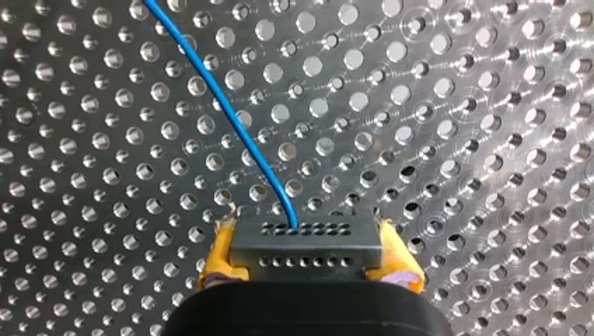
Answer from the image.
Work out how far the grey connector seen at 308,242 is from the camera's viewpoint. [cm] From the lens, the grey connector seen at 308,242 is about 11.7 cm away.
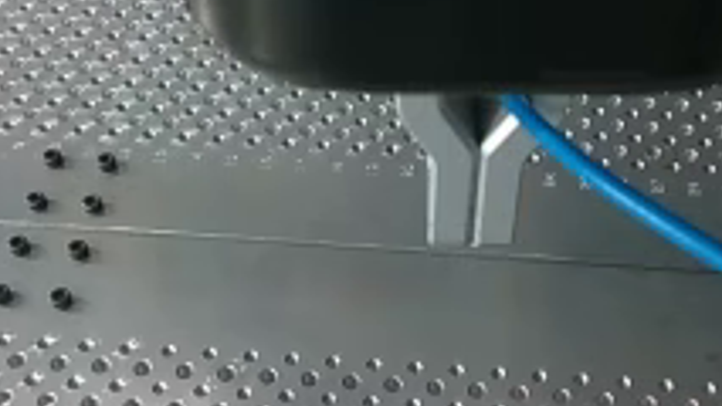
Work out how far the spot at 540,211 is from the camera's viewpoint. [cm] From the lens, the spot at 540,211 is about 55.7 cm away.
